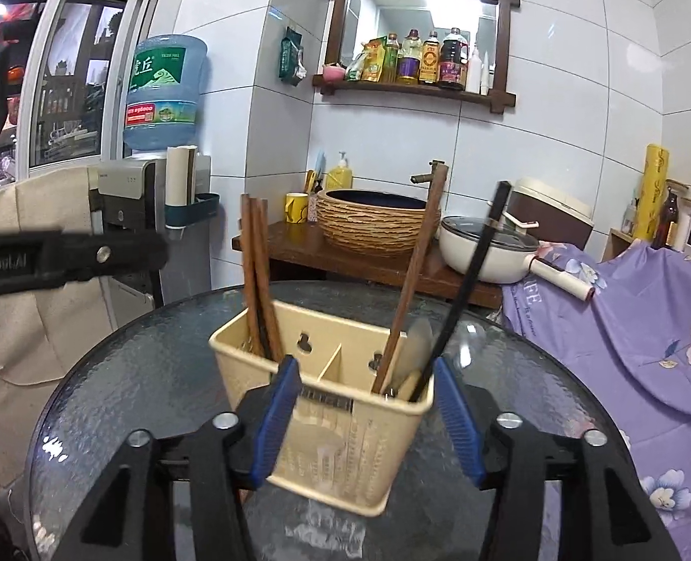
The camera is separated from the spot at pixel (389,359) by 19.1 cm.
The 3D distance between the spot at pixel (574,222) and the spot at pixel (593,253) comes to 34.7 cm.
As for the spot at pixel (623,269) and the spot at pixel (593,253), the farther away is the spot at pixel (593,253).
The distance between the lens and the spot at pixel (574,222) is 74.4 cm.
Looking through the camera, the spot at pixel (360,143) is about 113.8 cm away.
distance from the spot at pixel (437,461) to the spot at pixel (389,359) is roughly 17.6 cm
